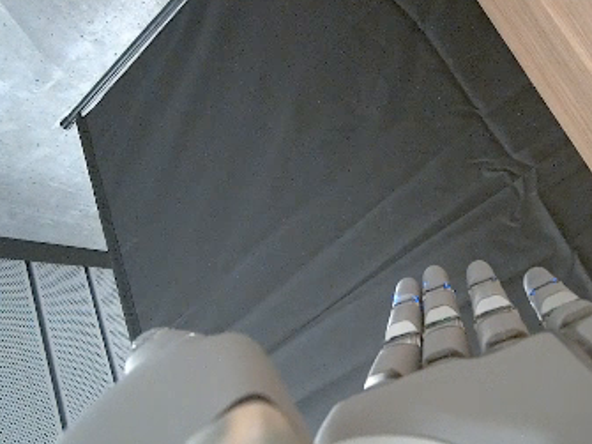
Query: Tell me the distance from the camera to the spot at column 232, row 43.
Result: 0.90 m
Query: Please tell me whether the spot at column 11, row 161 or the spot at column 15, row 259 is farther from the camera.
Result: the spot at column 15, row 259
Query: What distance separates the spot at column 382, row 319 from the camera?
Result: 0.59 m
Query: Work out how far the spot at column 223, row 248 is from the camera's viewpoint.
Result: 0.80 m
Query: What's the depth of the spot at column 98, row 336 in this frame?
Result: 1.63 m
